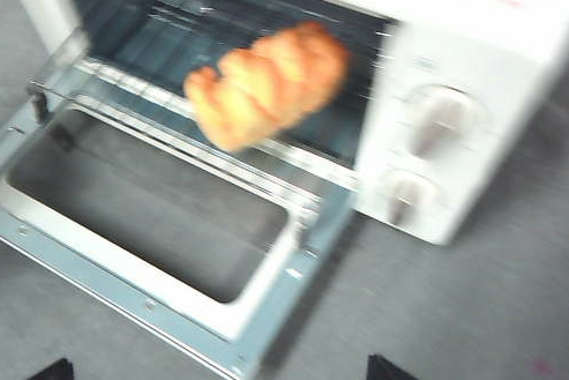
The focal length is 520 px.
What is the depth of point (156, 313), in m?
0.375
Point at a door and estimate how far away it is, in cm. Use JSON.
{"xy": [107, 276], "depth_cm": 39.2}
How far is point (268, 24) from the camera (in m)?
0.460
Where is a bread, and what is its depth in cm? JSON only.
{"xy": [268, 80], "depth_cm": 33.8}
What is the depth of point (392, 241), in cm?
40.9
